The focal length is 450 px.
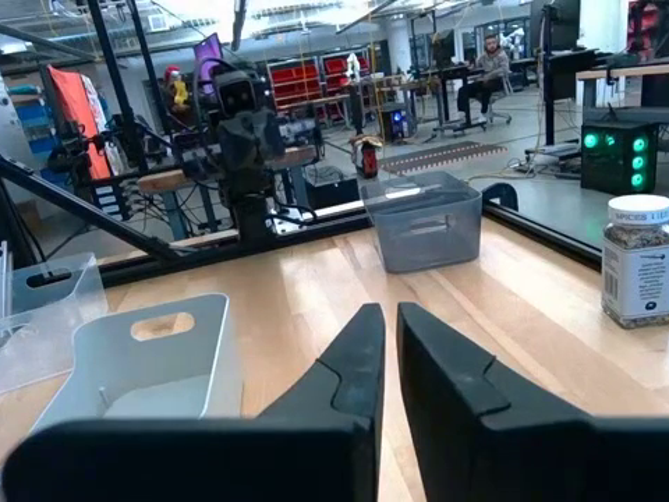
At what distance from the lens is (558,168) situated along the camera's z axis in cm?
414.4

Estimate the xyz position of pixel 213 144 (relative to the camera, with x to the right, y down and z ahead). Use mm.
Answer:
(-157, -139, 596)

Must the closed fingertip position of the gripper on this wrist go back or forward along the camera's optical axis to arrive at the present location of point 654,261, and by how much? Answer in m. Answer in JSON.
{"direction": "forward", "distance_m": 0.256}

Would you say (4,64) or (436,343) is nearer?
(436,343)

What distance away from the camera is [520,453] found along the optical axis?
5.1 centimetres

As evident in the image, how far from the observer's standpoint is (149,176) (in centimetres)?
221.6

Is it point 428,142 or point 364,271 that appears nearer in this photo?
point 364,271

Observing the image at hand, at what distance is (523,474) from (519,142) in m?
5.192

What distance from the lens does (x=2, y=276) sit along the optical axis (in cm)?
59.9

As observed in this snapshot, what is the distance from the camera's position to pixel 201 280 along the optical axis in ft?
2.246

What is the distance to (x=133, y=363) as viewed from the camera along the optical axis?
1.390ft

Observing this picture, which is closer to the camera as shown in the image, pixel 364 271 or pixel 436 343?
pixel 436 343

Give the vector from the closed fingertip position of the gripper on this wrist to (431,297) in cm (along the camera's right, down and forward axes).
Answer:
(9.6, 3.4, 39.8)

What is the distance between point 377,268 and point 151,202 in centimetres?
191.3

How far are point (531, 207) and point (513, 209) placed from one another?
297.1 cm

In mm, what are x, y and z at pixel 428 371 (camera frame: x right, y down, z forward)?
(17, 21, 81)

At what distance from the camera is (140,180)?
217.5cm

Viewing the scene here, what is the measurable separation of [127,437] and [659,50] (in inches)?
162.58

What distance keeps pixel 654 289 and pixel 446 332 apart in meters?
0.375

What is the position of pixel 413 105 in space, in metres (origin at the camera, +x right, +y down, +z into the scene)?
(0.811, -1.495, 4.654)

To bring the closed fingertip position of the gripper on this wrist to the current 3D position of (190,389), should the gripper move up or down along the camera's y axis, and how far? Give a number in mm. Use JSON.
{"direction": "down", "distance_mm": 109}

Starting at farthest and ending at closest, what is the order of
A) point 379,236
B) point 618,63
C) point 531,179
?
point 531,179, point 618,63, point 379,236

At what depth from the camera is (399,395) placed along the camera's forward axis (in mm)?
365

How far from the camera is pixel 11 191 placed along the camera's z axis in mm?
701

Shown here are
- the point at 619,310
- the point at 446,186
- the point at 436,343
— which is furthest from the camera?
the point at 446,186

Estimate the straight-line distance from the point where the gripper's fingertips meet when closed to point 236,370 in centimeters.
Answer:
30.7

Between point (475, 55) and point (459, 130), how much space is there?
80.9 cm
